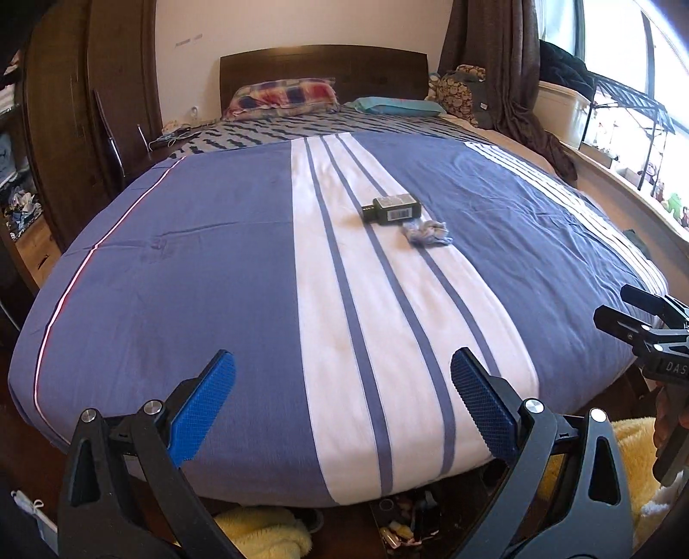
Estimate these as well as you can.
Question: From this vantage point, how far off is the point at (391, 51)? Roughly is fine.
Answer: Approx. 53 inches.

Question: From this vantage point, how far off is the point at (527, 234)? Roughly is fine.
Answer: Approx. 14 inches.

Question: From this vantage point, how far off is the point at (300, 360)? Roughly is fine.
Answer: Approx. 8 inches.

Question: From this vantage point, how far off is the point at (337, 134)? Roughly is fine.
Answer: Approx. 32 inches.

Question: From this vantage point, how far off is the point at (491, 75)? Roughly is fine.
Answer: Approx. 42 inches.

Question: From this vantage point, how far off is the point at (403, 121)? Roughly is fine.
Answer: Approx. 45 inches.

